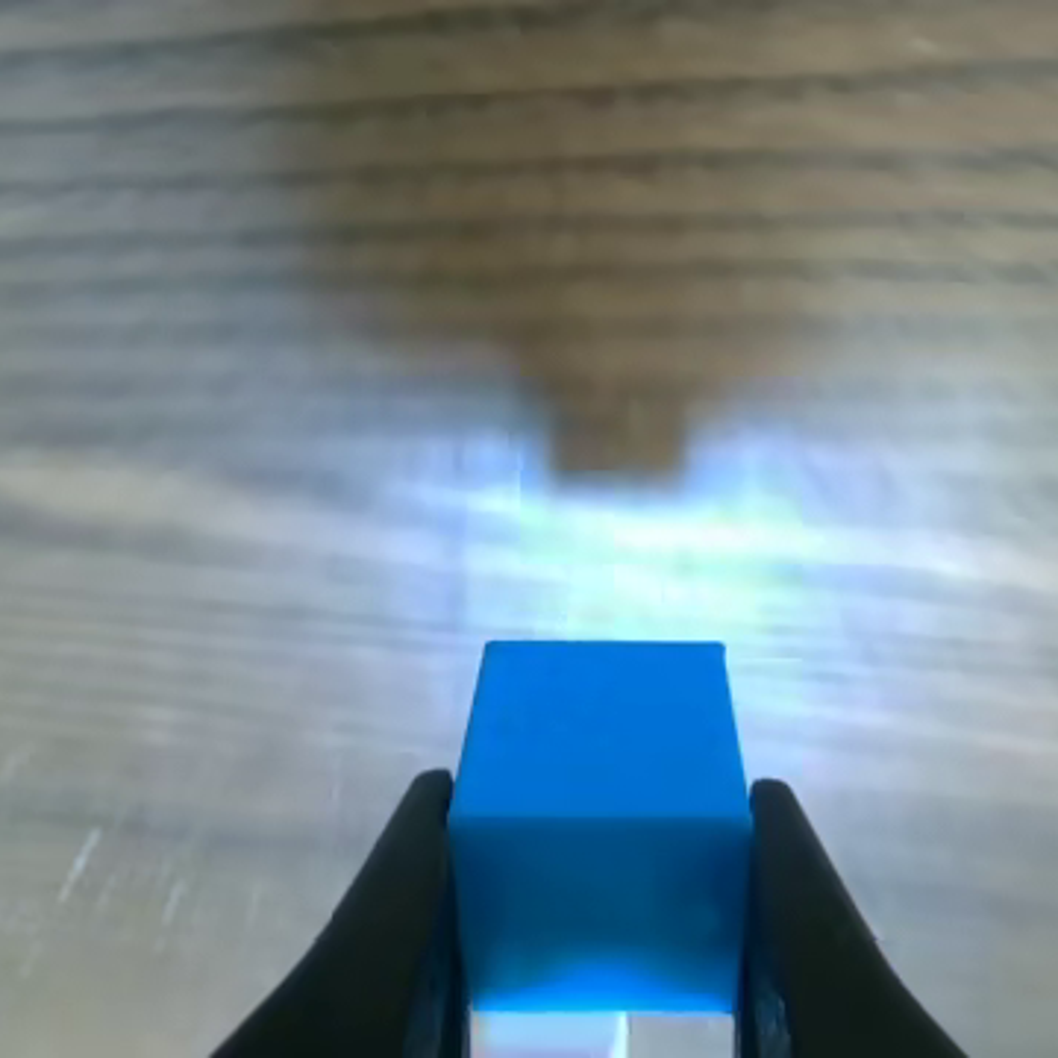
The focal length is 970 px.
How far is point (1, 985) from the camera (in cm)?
20.1
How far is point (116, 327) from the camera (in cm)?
13.7
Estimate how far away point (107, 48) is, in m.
0.121
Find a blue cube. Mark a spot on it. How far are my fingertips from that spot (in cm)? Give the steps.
Where the fingertips would meet: at (612, 834), depth ≈ 9.9 cm
Blue cube: at (598, 824), depth ≈ 8.0 cm
Forward = object depth − fingertip depth = 8.0 − 9.9 = -1.9 cm
Right of the fingertips ≈ -0.1 cm
Down from the fingertips ≈ -0.7 cm
Total distance = √(forward² + right² + down²) = √((-1.9)² + (-0.1)² + (-0.7)²) = 2.0 cm
